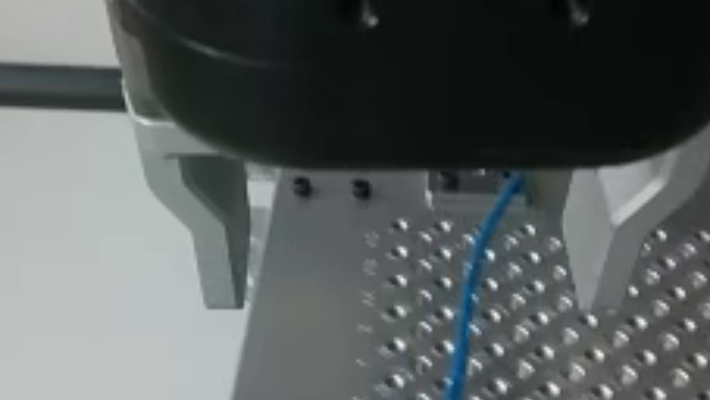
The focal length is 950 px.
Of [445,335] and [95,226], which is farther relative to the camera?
[95,226]

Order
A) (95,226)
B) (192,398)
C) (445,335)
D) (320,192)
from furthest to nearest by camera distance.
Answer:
(95,226) > (192,398) > (320,192) > (445,335)

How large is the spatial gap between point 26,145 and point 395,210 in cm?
137.5

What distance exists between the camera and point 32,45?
6.052 ft

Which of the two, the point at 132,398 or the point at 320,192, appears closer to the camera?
the point at 320,192

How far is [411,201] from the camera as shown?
46.5 centimetres

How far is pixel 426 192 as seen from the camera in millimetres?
468

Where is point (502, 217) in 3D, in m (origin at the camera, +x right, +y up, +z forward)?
(0.069, -0.008, 0.449)

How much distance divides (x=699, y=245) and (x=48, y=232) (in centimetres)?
119.1

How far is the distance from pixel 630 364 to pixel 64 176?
135.5 cm

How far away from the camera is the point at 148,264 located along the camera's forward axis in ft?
4.498

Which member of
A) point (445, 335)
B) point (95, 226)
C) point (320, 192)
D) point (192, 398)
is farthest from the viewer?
point (95, 226)

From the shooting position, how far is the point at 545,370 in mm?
376

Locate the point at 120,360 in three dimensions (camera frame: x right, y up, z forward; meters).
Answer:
(-0.299, -0.205, 1.200)

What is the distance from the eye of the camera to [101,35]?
182.3 centimetres

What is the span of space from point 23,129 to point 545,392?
153.8cm

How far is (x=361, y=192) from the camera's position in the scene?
18.40 inches

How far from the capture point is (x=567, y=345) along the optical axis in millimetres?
387

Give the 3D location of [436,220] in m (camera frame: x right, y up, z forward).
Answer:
(0.039, -0.010, 0.453)

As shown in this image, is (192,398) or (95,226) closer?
(192,398)

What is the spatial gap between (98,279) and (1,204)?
28.9cm

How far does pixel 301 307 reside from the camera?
0.404 meters

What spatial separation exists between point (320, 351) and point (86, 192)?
1242 millimetres
